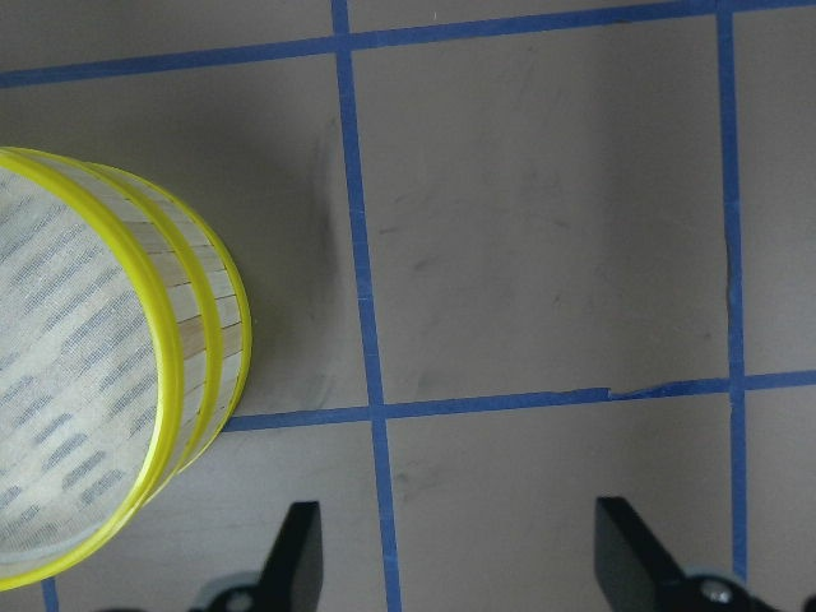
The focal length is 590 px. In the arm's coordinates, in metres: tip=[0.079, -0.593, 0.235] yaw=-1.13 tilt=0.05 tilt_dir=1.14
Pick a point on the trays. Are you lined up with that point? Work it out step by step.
Trays: at (83, 370)
Spot straight below the gripper: (442, 376)
Offset right in the picture ≈ -0.185 m
Offset up in the picture ≈ 0.022 m
Picture right, in the arm's axes = (cos(yaw), sin(yaw)) = (cos(-1.13), sin(-1.13)) = (0.427, -0.904)
Picture up, in the arm's axes = (-sin(yaw), cos(yaw)) = (0.904, 0.427)
Move = offset right × picture right + offset up × picture up = -0.185 × (0.427, -0.904) + 0.022 × (0.904, 0.427) = (-0.059, 0.177) m
New position = tip + move = (0.079, -0.593) + (-0.059, 0.177) = (0.020, -0.416) m
Length of the move = √((-0.059)² + 0.177²) = 0.187 m
Lined up (within 0.02 m)? 0.187 ≥ 0.02, so no
